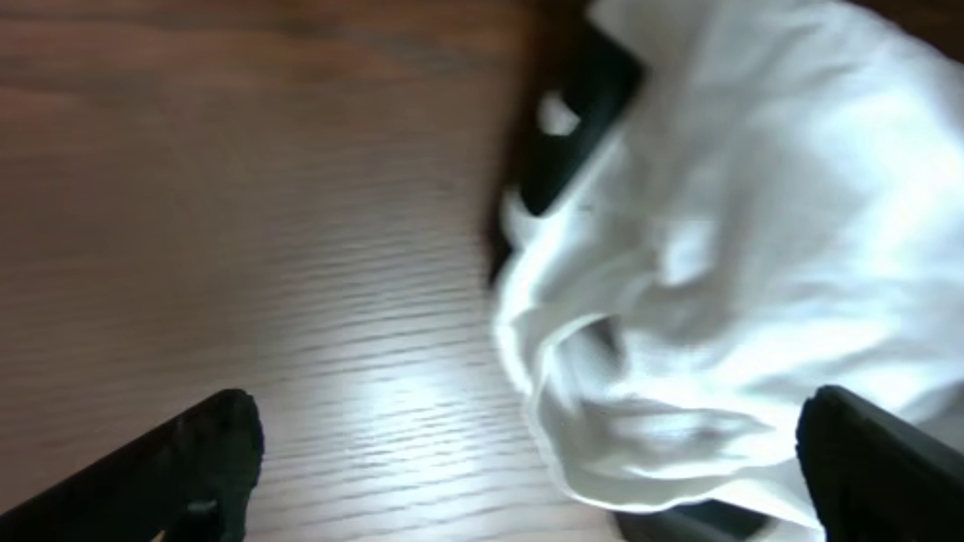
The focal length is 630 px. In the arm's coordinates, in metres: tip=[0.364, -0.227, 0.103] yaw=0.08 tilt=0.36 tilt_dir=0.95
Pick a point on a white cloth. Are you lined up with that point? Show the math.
White cloth: pixel (844, 213)
Where the gripper would land: (449, 243)
Gap right in the picture ≈ 0.073 m
Gap up in the picture ≈ 0.024 m
Picture right, in the arm's axes = (cos(yaw), sin(yaw)) = (cos(0.08), sin(0.08)) = (0.997, 0.080)
Picture up, in the arm's axes = (-sin(yaw), cos(yaw)) = (-0.080, 0.997)
Move = gap right * picture right + gap up * picture up = 0.073 * (0.997, 0.080) + 0.024 * (-0.080, 0.997) = (0.071, 0.030) m
New position = tip + move = (0.364, -0.227) + (0.071, 0.030) = (0.435, -0.197) m
Distance to move = sqrt(0.071^2 + 0.030^2) = 0.077 m
Lined up (within 0.02 m)? 0.077 >= 0.02, so no
